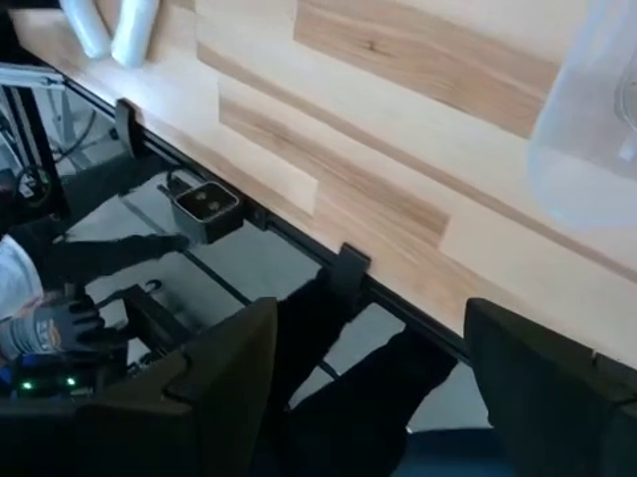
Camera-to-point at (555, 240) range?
22.2 centimeters
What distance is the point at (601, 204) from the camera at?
20.0 centimeters
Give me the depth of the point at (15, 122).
65.3 centimeters
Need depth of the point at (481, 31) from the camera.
20.3 centimeters
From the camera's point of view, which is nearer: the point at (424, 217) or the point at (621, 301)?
The point at (621, 301)
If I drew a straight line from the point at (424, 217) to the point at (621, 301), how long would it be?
11.4 centimeters
